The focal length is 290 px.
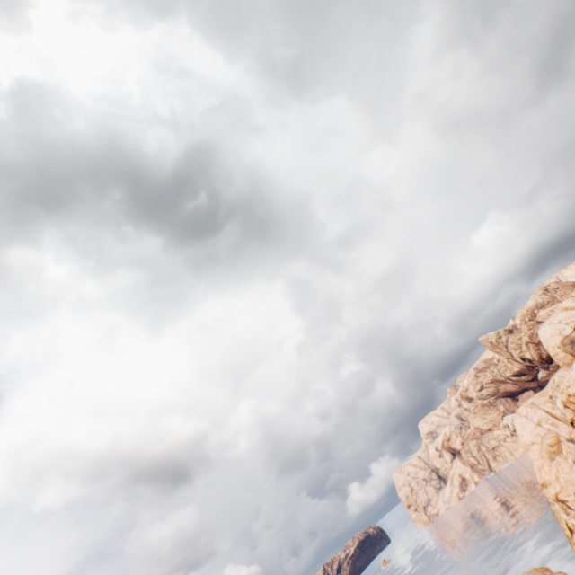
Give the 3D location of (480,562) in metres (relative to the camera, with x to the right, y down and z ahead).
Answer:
(49.44, 70.64, 73.75)

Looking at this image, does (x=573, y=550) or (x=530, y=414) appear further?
(x=530, y=414)

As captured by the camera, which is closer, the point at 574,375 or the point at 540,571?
the point at 574,375

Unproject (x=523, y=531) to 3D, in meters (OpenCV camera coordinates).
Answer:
(58.34, 60.35, 71.12)

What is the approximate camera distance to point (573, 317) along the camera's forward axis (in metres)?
61.1

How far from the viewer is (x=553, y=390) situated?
183 ft

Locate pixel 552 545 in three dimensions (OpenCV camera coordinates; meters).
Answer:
(52.92, 51.66, 57.50)

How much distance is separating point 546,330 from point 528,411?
18685mm

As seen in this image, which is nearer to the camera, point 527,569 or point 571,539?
point 571,539

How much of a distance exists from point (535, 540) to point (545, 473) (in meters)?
19.2

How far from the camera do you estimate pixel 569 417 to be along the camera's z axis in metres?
47.2

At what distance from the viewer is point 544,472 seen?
192 feet

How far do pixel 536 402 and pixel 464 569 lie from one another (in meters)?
55.6

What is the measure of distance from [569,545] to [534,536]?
1475cm

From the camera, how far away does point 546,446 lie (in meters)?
57.5

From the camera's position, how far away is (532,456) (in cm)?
6112

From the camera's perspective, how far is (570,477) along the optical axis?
54625 millimetres

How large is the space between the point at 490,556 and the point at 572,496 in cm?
3449

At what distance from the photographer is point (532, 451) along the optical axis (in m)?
61.2

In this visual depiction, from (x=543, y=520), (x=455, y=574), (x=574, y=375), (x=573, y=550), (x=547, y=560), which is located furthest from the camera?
(x=455, y=574)

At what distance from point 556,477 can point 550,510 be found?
24.3 metres

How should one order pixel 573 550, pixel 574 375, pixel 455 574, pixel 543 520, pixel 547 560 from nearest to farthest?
pixel 574 375 < pixel 573 550 < pixel 547 560 < pixel 543 520 < pixel 455 574

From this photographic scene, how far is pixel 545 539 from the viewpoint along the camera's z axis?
6100cm
